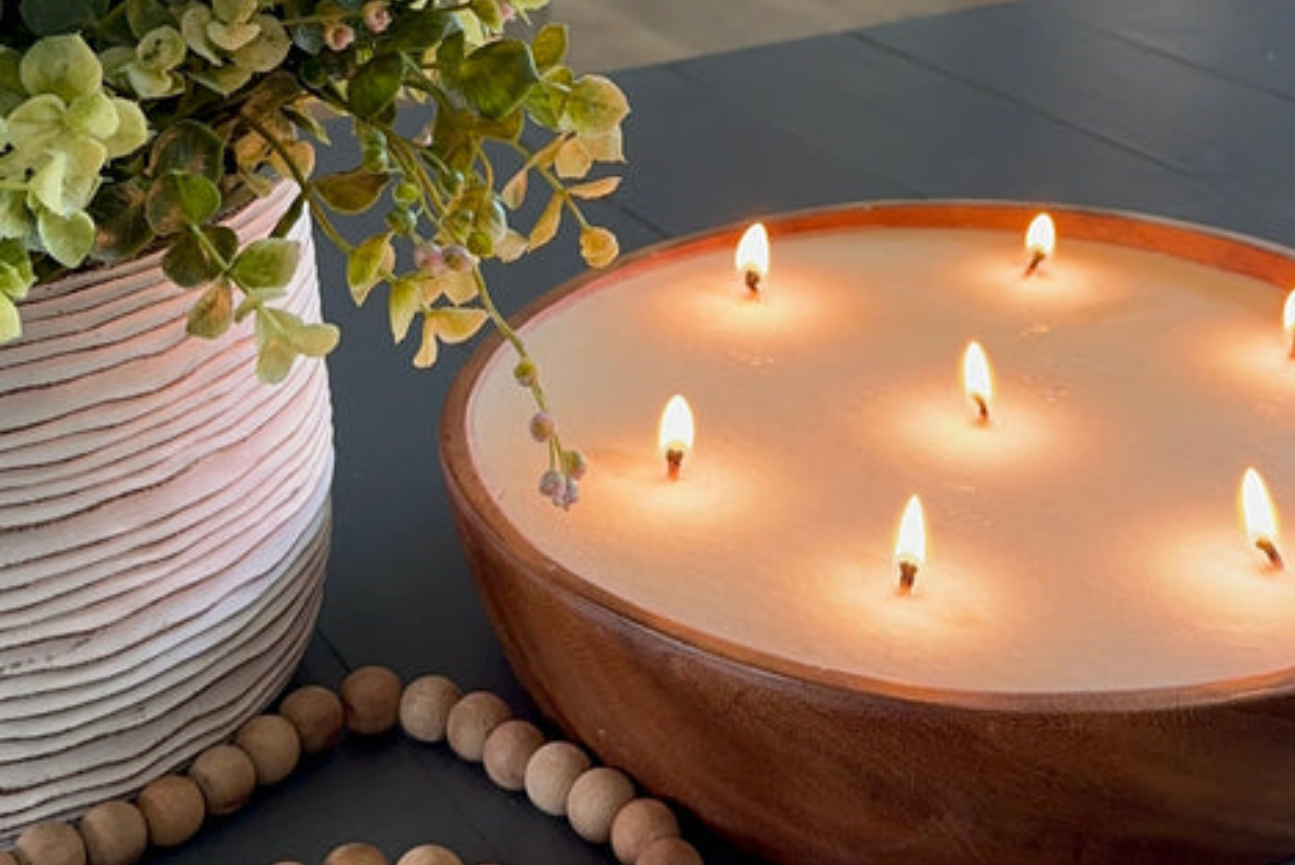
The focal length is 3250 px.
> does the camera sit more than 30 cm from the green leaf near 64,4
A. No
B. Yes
B. Yes
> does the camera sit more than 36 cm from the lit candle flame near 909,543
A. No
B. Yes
B. Yes
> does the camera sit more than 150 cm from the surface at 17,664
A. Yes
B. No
B. No
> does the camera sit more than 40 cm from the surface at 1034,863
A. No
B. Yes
B. Yes
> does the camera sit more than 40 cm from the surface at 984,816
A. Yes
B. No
A. Yes
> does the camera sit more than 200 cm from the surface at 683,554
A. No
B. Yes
A. No
